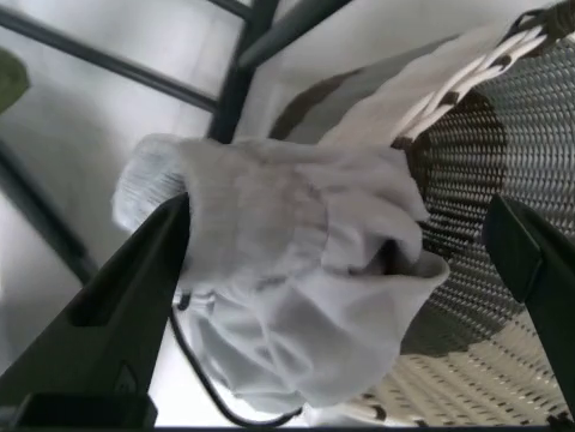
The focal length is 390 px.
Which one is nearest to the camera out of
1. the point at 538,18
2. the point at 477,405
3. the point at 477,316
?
the point at 538,18

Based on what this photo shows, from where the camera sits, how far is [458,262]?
579mm

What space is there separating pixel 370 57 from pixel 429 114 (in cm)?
52.5

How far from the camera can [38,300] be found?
1.850 feet

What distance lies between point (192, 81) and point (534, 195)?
532mm

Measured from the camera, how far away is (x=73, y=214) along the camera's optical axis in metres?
0.559

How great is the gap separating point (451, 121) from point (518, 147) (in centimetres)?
10.9

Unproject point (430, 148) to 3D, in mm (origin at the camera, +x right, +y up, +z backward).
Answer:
(252, 119, -664)

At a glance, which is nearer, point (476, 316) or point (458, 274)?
point (476, 316)

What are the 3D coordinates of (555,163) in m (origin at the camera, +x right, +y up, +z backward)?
(0.381, 0.074, -0.521)

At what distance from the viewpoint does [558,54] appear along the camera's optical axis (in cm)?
39.0

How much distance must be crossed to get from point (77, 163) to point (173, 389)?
1.282ft

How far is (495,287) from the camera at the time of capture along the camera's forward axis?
48.5 cm

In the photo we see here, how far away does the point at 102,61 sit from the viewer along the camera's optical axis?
535 millimetres

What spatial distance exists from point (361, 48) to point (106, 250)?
516mm

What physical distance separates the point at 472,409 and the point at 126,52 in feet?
1.911

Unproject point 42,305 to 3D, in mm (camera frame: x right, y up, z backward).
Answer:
(-347, -127, -567)

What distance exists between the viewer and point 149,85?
0.558 meters

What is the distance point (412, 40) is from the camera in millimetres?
667

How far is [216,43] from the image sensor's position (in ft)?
1.893

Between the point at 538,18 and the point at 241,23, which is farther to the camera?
the point at 241,23

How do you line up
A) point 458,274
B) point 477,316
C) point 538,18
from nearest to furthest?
point 538,18, point 477,316, point 458,274

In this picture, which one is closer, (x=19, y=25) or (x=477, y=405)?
(x=477, y=405)
